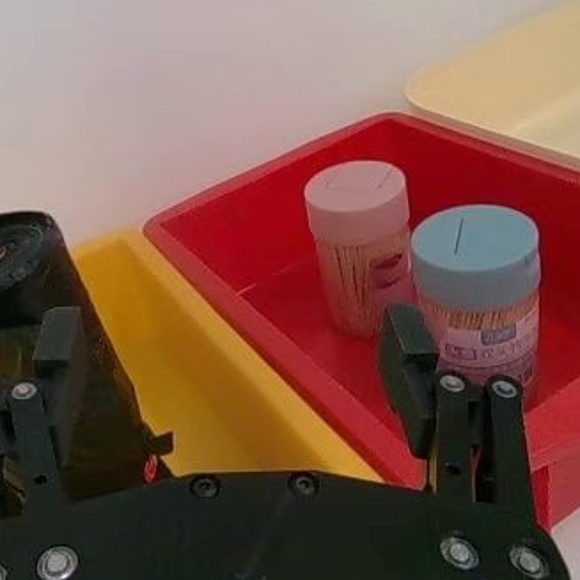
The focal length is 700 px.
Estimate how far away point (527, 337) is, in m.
0.283
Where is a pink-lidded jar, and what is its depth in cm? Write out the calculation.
Position in the image: (359, 197)
Opposite edges: (351, 161), (373, 334)
Span in the image = sqrt((373 - 351)^2 + (334 - 161)^2) = 174 px
Physical span: about 8.9 cm
Depth = focal length * physical span / span in the image = 700 * 8.9 / 174 = 35.8 cm
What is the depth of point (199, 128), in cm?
47.4
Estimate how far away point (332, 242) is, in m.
0.340
